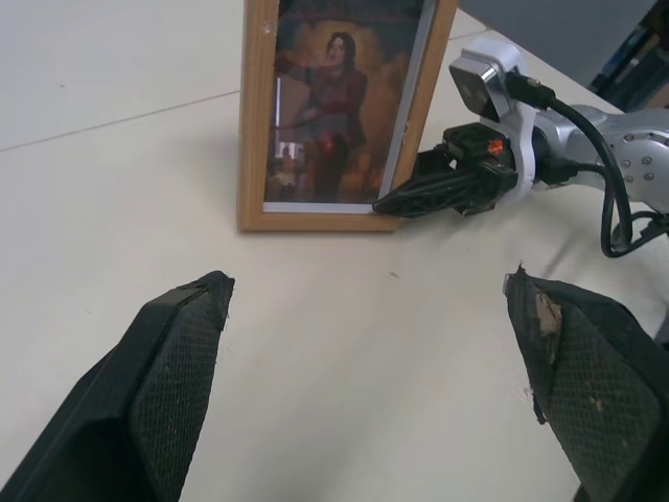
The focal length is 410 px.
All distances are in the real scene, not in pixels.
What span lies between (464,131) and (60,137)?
28.5 centimetres

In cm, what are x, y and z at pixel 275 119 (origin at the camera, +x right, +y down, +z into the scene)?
(-3.3, -7.9, 24.3)

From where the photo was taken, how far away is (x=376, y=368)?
0.240 meters

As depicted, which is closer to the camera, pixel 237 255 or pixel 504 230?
pixel 237 255

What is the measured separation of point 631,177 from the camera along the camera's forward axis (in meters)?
0.281

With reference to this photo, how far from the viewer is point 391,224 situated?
0.298 metres

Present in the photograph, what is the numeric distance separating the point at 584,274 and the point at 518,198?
10.2 cm

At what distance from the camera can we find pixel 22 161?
267 mm

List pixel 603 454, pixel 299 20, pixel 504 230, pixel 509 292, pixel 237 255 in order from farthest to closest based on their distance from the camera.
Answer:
1. pixel 504 230
2. pixel 237 255
3. pixel 299 20
4. pixel 509 292
5. pixel 603 454

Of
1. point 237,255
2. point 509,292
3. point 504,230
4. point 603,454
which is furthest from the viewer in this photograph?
point 504,230

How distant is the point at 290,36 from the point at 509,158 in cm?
16.7

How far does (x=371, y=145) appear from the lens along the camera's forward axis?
0.266 meters

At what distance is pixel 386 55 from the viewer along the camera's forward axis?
238 mm

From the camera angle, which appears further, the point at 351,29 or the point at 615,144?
the point at 615,144

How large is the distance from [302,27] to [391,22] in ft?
0.165

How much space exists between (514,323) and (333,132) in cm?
18.8

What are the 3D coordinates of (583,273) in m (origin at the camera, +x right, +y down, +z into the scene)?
(0.206, 0.016, 0.337)

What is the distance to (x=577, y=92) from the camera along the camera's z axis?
0.578 metres

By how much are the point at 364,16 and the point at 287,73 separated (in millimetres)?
52

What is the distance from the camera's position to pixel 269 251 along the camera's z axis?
27.5cm

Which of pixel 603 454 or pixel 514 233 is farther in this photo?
pixel 514 233

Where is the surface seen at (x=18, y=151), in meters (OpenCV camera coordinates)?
(-0.206, -0.068, 0.271)

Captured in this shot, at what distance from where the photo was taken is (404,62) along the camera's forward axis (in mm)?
241
